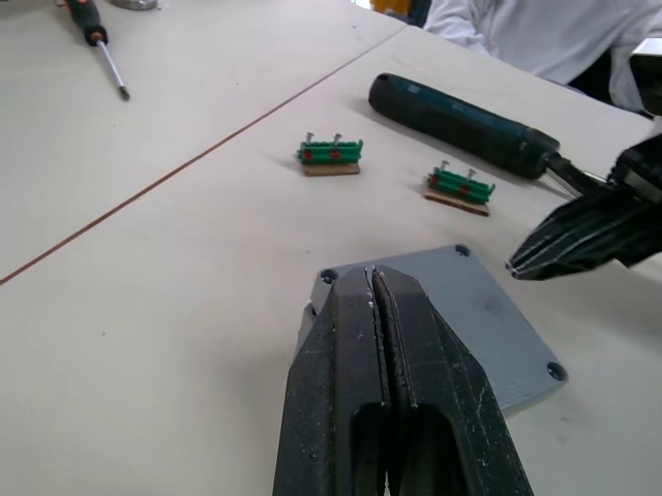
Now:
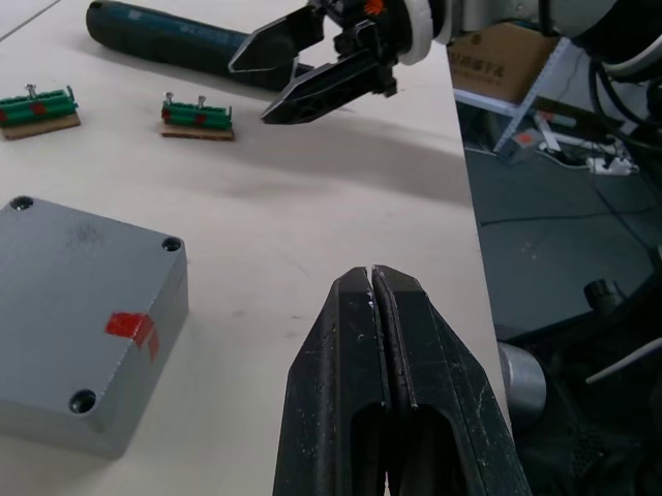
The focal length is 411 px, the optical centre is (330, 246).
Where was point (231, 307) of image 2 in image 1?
hidden
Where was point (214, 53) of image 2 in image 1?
[478, 132]
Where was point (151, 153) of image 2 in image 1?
[417, 212]
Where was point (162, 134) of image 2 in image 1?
[425, 196]
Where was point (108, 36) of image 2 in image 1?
[384, 103]
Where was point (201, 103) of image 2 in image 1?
[469, 176]
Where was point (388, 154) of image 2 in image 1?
[643, 265]
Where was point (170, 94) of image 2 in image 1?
[445, 162]
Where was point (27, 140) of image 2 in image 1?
[318, 178]
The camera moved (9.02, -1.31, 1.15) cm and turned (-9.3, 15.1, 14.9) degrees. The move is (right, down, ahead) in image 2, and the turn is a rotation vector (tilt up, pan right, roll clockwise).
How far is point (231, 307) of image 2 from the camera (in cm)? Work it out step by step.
Same point in image 1: hidden, so can't triangulate
Depth by eye ≈ 21.3 cm
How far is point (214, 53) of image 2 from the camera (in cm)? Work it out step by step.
Same point in image 1: (478, 132)
Lens distortion: small
Corrected for the turn = (478, 132) rotated by (9.3, -15.1, -14.9) degrees = (328, 43)
Disparity in x = 328 − 214 = 114 px
Pixels from centre = 328 − 330 = -2 px
Depth = (focal length × move right − pixels from centre × move ahead) / disparity = (411 × 9.02 − (-2) × 1.15) / 114 = (3707.22 − (-2.3)) / 114 = 3709.52 / 114 = 32.5 cm
